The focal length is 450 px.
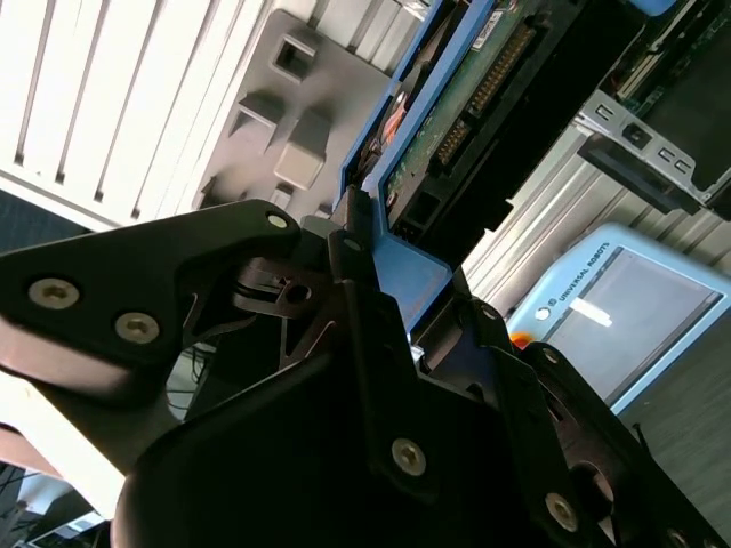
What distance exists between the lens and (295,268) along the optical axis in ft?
0.350

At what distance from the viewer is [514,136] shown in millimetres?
120

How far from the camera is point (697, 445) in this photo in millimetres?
1939

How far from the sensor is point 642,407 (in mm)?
1821

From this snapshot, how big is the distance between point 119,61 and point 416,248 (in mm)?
411

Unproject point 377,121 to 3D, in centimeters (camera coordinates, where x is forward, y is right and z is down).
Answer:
(22.8, 0.7, -7.6)

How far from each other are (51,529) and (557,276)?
2.137 meters

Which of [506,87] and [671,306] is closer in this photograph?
[506,87]

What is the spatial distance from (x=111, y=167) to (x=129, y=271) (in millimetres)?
454

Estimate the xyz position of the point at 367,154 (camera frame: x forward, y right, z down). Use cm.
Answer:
(21.6, 0.1, -5.6)

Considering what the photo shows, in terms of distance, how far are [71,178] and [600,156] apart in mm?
494

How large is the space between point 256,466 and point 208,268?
43 mm

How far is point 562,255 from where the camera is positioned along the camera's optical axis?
479mm

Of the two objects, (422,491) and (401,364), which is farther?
(401,364)

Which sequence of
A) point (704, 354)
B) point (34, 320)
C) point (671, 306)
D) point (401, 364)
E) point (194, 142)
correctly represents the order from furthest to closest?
point (704, 354)
point (671, 306)
point (194, 142)
point (401, 364)
point (34, 320)

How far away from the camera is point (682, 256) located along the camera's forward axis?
0.487m

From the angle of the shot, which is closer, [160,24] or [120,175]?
[160,24]

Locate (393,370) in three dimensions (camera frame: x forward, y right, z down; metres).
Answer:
(0.080, 0.005, 0.018)

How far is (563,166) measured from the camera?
461mm

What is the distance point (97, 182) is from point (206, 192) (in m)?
0.124

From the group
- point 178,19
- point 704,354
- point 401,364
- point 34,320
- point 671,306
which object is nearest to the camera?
point 34,320

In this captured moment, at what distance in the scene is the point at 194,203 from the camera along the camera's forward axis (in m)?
0.464

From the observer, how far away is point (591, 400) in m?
0.111
